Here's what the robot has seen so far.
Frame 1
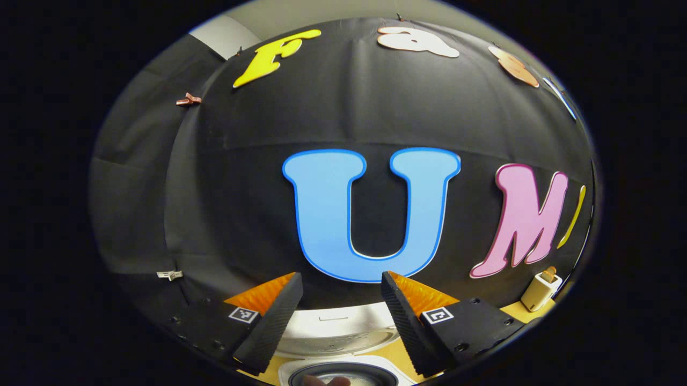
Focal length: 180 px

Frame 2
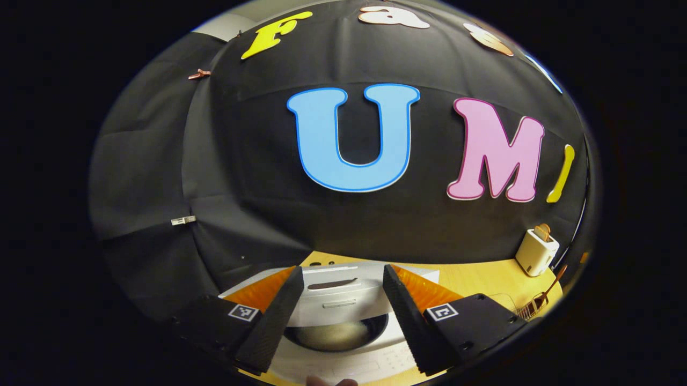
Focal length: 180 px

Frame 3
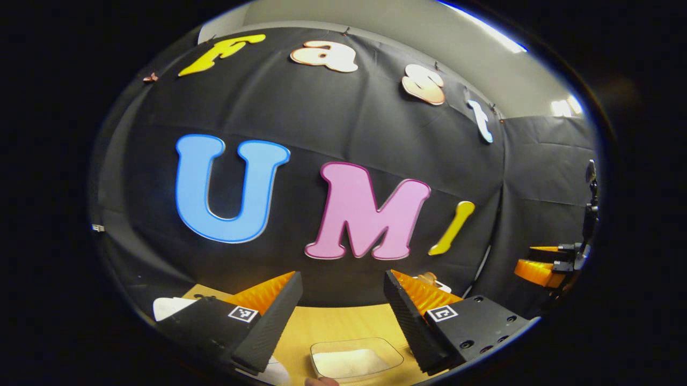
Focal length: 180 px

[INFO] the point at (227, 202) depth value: 37.5 centimetres
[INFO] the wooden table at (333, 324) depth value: 44.9 centimetres
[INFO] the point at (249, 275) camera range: 42.1 centimetres
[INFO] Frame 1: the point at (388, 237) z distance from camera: 31.7 centimetres
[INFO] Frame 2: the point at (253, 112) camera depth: 43.5 centimetres
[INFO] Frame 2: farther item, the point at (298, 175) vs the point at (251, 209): The point at (251, 209)
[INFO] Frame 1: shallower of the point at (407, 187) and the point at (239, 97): The point at (407, 187)
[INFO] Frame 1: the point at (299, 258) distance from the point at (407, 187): 29.6 centimetres
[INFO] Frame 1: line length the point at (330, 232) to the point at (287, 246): 11.8 centimetres
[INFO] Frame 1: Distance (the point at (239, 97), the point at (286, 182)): 36.1 centimetres
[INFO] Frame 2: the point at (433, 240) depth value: 46.9 centimetres
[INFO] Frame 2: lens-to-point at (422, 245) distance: 48.7 centimetres
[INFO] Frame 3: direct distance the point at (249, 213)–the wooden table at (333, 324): 51.6 centimetres
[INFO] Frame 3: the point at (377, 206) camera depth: 46.8 centimetres
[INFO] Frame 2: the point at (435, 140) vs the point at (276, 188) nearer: The point at (435, 140)
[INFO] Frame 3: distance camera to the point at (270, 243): 42.3 centimetres
